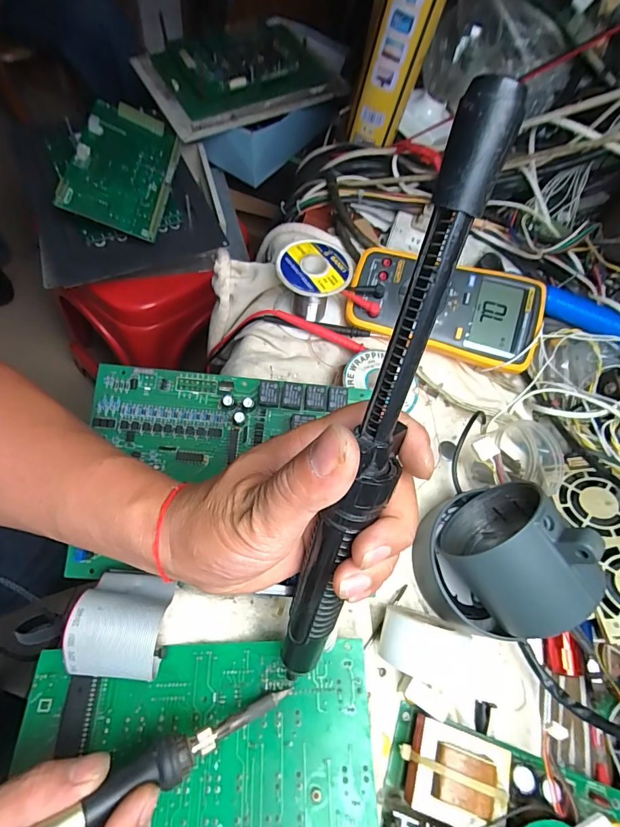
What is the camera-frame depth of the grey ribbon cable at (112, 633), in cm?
26.4
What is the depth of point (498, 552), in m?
0.256
